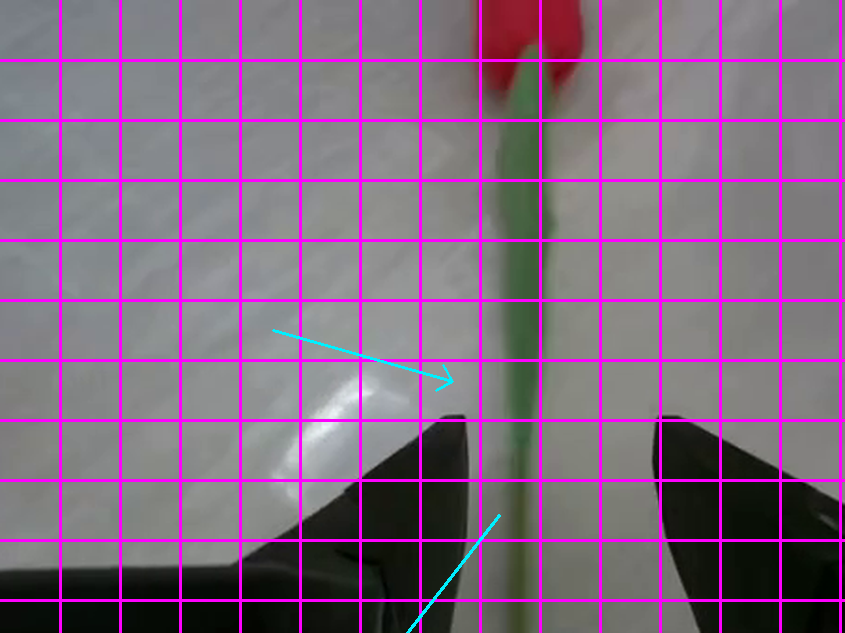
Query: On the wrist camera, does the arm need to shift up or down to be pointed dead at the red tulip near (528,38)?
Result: Up
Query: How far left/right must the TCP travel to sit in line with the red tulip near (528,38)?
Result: 0.4 cm to the left
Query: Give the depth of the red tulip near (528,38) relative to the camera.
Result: Roughly 17.1 cm
